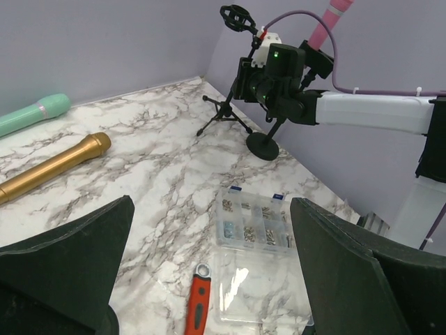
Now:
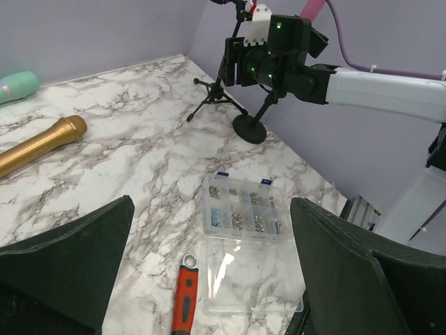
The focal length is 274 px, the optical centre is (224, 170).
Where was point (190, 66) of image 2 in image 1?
[206, 87]
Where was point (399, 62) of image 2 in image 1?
[407, 82]
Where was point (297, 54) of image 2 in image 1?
moved
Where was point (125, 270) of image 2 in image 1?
[142, 276]
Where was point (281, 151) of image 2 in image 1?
[294, 167]
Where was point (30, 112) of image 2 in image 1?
[61, 129]
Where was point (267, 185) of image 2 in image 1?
[279, 200]
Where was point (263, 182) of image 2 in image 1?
[274, 197]
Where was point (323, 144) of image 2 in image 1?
[334, 161]
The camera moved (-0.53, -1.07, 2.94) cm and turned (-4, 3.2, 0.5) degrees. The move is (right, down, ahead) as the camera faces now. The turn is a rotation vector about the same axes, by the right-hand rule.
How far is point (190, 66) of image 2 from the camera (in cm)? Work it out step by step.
In image 1: (206, 87)
Lens distortion: small
Corrected for the turn = (206, 87) rotated by (4, -3.2, -0.5) degrees = (189, 65)
Parallax in x = 189 - 190 = -1 px, too small to triangulate
Depth ~ 90.0 cm
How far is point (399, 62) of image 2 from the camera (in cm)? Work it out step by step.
In image 1: (407, 82)
Lens distortion: small
Corrected for the turn = (407, 82) rotated by (4, -3.2, -0.5) degrees = (389, 62)
Parallax in x = 389 - 399 = -10 px
Pixels from centre = 389 - 224 = 165 px
Depth = (focal length * move right - pixels from centre * move ahead) / parallax = (274 * (-0.53) - 165 * 2.94) / (-10) = (-145.22 - 485.1) / (-10) = -630.32 / (-10) = 63.0 cm
